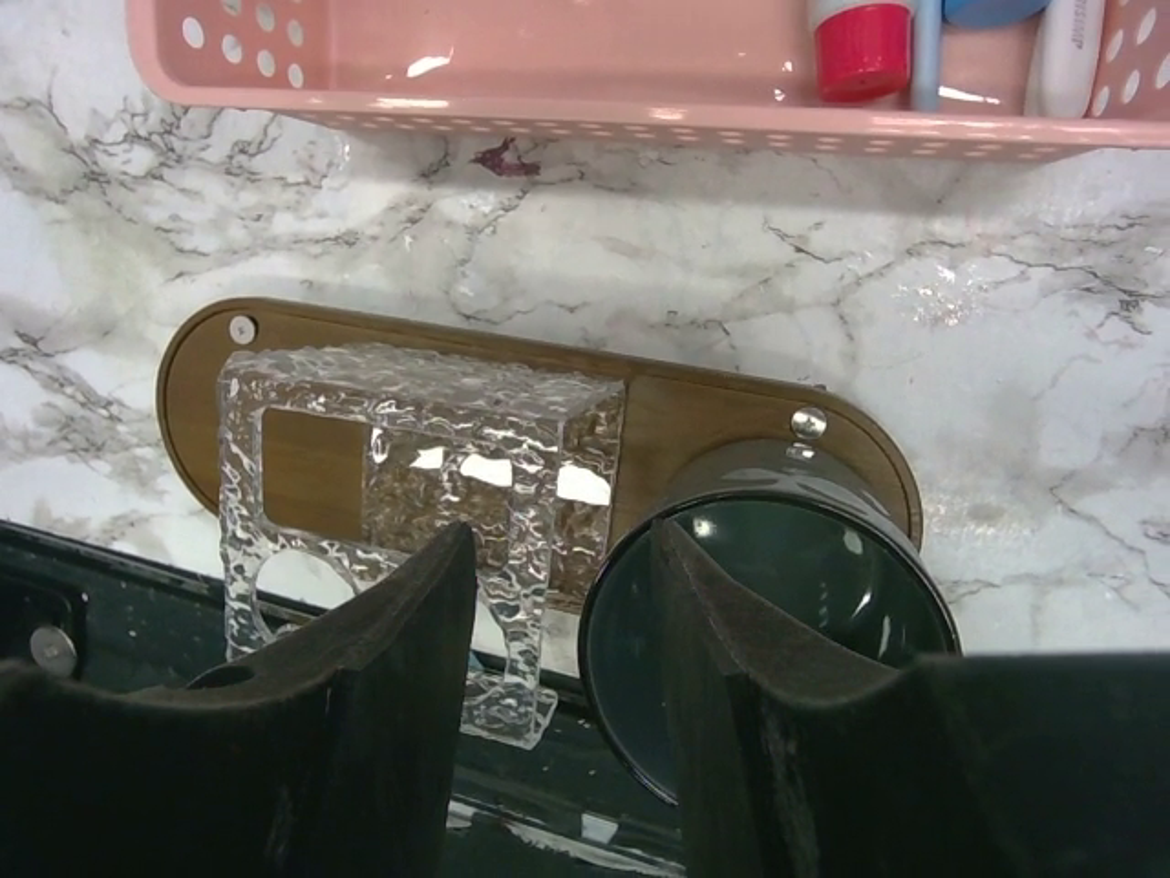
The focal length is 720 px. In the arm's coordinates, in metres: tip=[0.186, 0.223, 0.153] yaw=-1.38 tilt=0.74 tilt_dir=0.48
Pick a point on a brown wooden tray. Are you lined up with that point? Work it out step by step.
Brown wooden tray: pixel (684, 412)
Spot straight below the gripper: (655, 448)
Gap right in the picture ≈ 0.010 m
Gap up in the picture ≈ 0.013 m
Picture right, in the arm's axes = (cos(yaw), sin(yaw)) = (cos(-1.38), sin(-1.38)) = (0.190, -0.982)
Picture up, in the arm's axes = (-sin(yaw), cos(yaw)) = (0.982, 0.190)
Move = gap right × picture right + gap up × picture up = 0.010 × (0.190, -0.982) + 0.013 × (0.982, 0.190) = (0.015, -0.007) m
Goal = tip + move = (0.186, 0.223) + (0.015, -0.007) = (0.201, 0.216) m
Distance to move = √(0.015² + (-0.007)²) = 0.017 m
Lined up (within 0.02 m)? 0.017 < 0.02, so yes
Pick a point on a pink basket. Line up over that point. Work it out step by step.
Pink basket: pixel (668, 72)
Spot straight below the gripper: (655, 448)
Gap right in the picture ≈ 0.001 m
Gap up in the picture ≈ 0.133 m
Picture right, in the arm's axes = (cos(yaw), sin(yaw)) = (cos(-1.38), sin(-1.38)) = (0.190, -0.982)
Picture up, in the arm's axes = (-sin(yaw), cos(yaw)) = (0.982, 0.190)
Move = gap right × picture right + gap up × picture up = 0.001 × (0.190, -0.982) + 0.133 × (0.982, 0.190) = (0.131, 0.024) m
Goal = tip + move = (0.186, 0.223) + (0.131, 0.024) = (0.317, 0.247) m
Distance to move = √(0.131² + 0.024²) = 0.133 m
Lined up before moving (within 0.02 m)? 0.133 ≥ 0.02, so no
